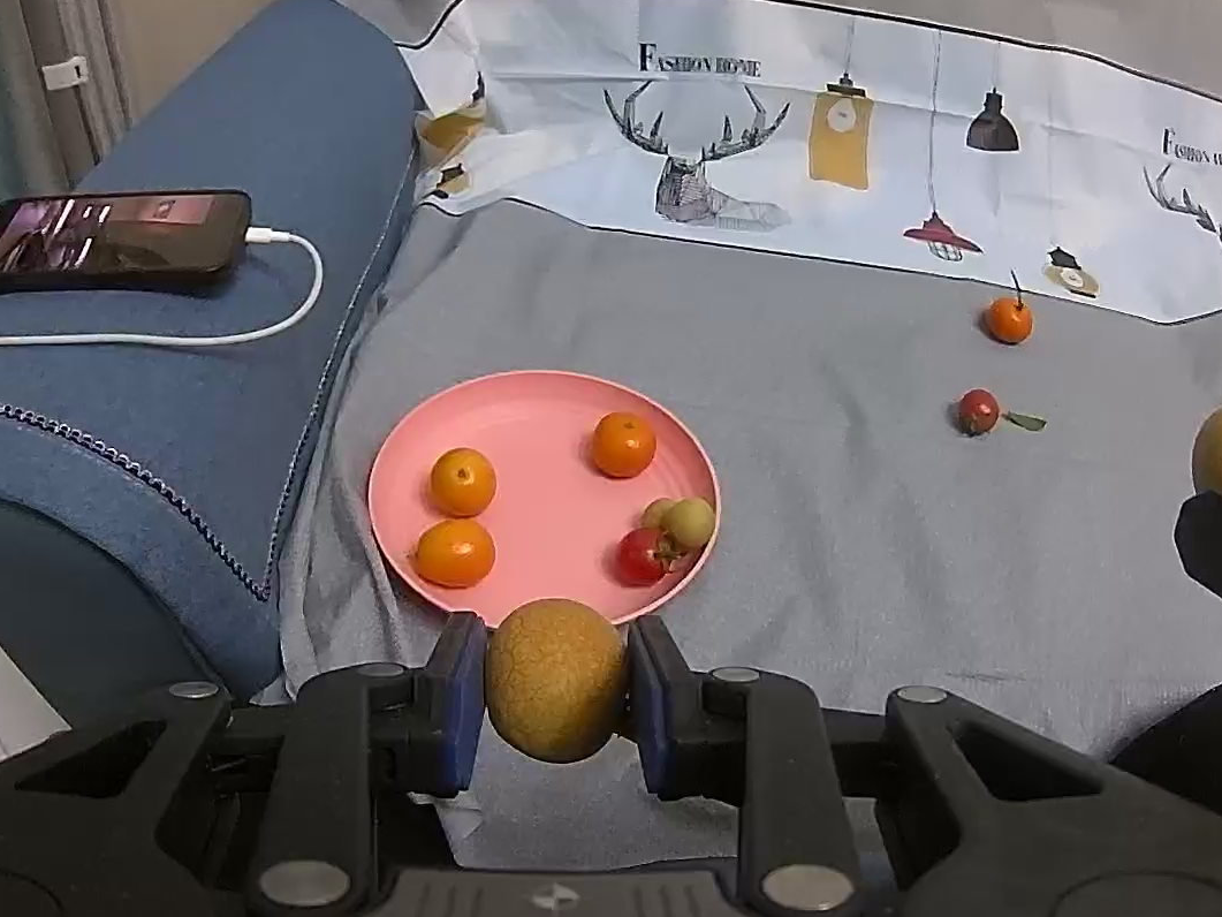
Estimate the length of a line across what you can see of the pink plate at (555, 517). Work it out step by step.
Physical size ≈ 20.3 cm
Edge pixels: (368, 503), (716, 493)
Size in the image = sqrt((716 - 368)^2 + (503 - 493)^2) = 348 px
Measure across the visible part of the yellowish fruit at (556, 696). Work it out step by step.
Physical size ≈ 2.5 cm
Edge pixels: (556, 599), (556, 762)
Size in the image = 762 - 599 = 163 px
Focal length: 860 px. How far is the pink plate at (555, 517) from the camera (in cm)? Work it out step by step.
Depth = focal length * physical size / size in the image = 860 * 20.3 / 348 = 50.2 cm
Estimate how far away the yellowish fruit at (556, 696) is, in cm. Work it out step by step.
Depth = focal length * physical size / size in the image = 860 * 2.5 / 163 = 13.2 cm
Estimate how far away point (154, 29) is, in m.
1.002
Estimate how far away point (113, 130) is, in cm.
97.8
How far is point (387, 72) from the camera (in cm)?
68.5
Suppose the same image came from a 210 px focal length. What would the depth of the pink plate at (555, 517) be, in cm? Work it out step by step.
Depth = focal length * physical size / size in the image = 210 * 20.3 / 348 = 12.2 cm
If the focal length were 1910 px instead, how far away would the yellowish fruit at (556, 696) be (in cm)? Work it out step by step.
Depth = focal length * physical size / size in the image = 1910 * 2.5 / 163 = 29.3 cm
